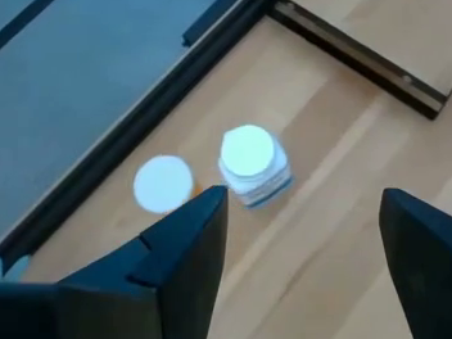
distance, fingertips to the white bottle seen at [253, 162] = 18.4 cm.
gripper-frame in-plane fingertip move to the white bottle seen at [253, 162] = 2.1 cm left, 6.2 cm down.
